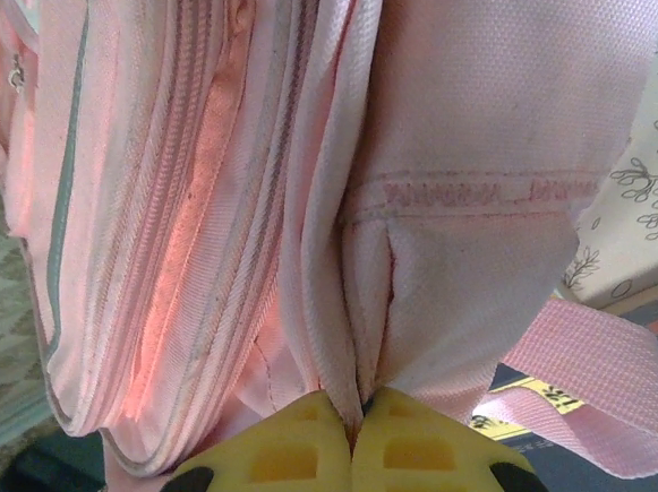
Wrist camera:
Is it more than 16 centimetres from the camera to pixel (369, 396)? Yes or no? no
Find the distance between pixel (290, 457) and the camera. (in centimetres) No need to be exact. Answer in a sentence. In camera coordinates, pixel (290, 457) has a depth of 7 centimetres.
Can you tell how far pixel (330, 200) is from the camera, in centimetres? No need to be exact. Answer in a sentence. Pixel (330, 200) appears at a camera distance of 8 centimetres.
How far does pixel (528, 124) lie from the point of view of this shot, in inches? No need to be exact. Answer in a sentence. In camera coordinates, pixel (528, 124) has a depth of 3 inches.
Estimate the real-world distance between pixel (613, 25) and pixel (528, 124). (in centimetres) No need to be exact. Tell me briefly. Straight-line distance, pixel (613, 25) to pixel (528, 124): 2 centimetres.
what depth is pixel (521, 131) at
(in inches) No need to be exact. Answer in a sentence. Pixel (521, 131) is at a depth of 3 inches.
